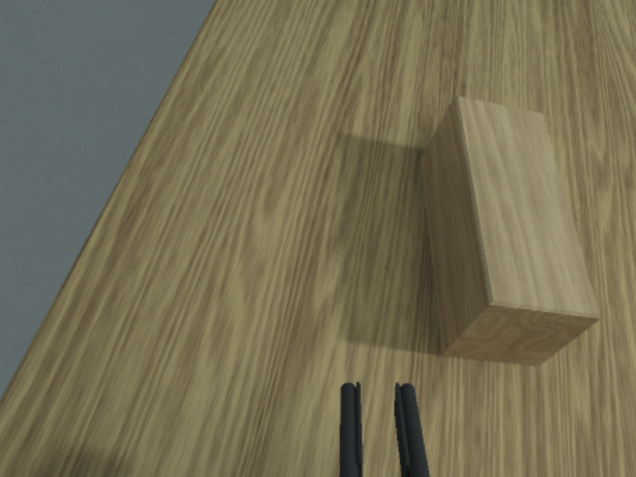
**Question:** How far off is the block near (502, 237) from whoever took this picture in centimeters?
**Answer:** 25.0 cm.

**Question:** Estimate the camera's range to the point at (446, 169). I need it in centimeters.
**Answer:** 29.4 cm.

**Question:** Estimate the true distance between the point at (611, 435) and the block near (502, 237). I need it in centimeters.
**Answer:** 10.5 cm.

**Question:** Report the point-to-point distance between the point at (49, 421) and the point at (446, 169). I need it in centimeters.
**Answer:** 20.1 cm.

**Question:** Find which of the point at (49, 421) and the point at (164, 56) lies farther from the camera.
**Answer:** The point at (164, 56).

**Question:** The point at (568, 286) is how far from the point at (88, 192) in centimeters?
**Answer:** 94.2 cm.

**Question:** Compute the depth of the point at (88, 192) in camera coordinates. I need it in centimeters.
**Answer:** 104.2 cm.

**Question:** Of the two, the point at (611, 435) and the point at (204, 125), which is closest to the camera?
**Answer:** The point at (611, 435).

